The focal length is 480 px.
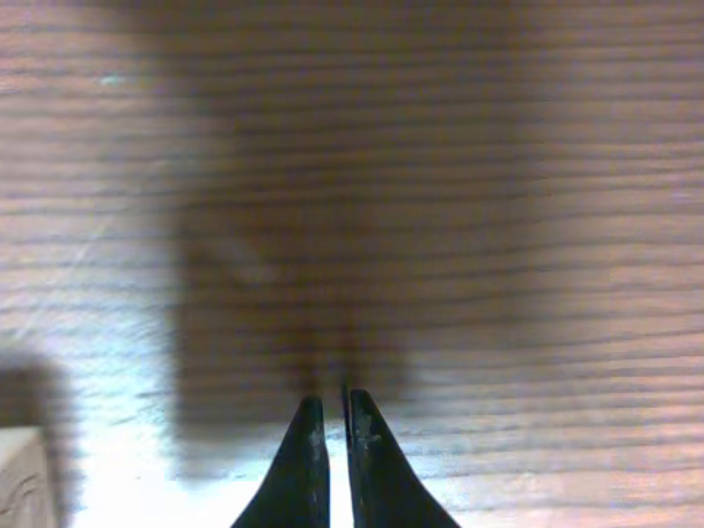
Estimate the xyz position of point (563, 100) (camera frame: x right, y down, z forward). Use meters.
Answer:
(0.043, -0.033, 0.098)

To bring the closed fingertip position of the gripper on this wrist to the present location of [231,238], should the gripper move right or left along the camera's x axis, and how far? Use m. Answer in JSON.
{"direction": "left", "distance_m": 0.018}

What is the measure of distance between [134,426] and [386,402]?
0.054 metres

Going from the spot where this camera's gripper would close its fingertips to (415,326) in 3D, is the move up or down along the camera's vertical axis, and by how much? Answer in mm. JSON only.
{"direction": "up", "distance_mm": 21}

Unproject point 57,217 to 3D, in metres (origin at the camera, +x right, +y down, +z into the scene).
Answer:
(-0.058, -0.009, 0.089)

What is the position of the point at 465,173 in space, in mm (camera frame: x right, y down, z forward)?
(23, -18, 98)

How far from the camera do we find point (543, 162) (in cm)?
10.0

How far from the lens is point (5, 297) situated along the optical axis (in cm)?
9.0

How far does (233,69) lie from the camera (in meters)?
0.090

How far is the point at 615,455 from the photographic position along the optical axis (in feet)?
0.367

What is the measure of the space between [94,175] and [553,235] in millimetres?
94

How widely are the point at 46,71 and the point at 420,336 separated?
90 millimetres

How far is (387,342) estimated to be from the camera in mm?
101

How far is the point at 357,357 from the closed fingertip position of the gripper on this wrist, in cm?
1.7

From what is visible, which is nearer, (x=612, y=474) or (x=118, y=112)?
(x=118, y=112)

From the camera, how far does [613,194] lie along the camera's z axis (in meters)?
0.102

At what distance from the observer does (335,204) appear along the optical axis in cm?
9.6

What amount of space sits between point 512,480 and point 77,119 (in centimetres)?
11.9

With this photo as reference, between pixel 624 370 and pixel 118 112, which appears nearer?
pixel 118 112

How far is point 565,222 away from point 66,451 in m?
0.116

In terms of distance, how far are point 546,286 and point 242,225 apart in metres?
0.065

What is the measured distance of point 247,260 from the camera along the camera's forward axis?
0.313 feet

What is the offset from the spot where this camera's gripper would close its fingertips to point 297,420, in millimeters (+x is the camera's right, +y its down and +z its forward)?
(-4, -6, -9)

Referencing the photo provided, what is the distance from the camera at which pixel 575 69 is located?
0.320 feet
